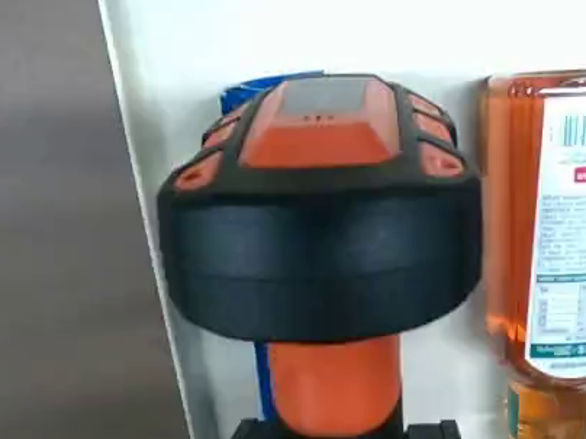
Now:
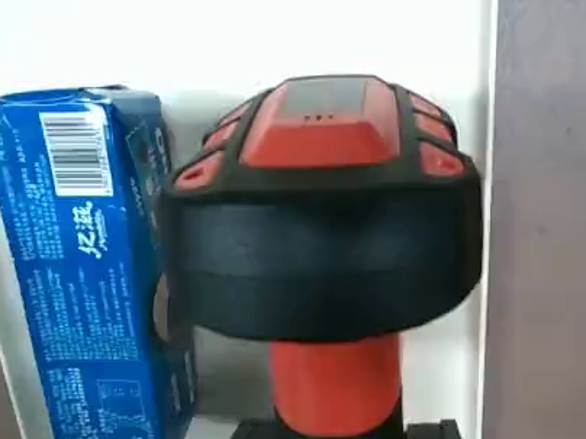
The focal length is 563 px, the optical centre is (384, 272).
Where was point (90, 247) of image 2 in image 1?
hidden
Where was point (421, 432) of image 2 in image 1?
on the gripper
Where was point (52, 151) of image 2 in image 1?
hidden
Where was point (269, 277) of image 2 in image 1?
on the gripper
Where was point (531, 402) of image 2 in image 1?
out of view
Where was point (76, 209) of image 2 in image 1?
hidden
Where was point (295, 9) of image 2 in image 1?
out of view
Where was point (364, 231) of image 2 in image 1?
moved
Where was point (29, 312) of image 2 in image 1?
hidden
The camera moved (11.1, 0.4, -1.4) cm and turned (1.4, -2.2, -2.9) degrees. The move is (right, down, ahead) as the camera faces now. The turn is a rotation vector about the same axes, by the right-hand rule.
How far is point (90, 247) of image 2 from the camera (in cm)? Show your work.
In image 1: hidden, so can't triangulate
Estimated depth ≈ 23.6 cm
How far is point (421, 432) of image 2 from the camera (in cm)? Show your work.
In image 1: it moves with the camera, so can't triangulate
Estimated depth ≈ 13.5 cm
